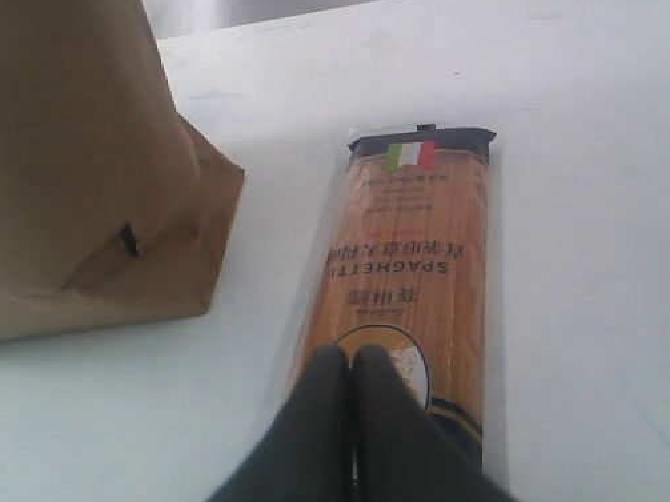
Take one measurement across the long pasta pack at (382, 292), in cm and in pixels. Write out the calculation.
Real span ≈ 9.2 cm
Edge pixels: (318, 290), (484, 297)
Span in the image = √((484 − 318)² + (297 − 290)²) = 166 px
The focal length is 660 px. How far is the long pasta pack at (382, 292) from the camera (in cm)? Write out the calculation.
Distance from the camera = focal length × real span ÷ span in the image = 660 × 9.2 ÷ 166 = 36.6 cm
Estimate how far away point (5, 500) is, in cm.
32.3
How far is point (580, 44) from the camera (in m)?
0.57
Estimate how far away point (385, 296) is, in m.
0.34
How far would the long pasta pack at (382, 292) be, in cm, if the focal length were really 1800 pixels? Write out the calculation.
Distance from the camera = focal length × real span ÷ span in the image = 1800 × 9.2 ÷ 166 = 99.8 cm
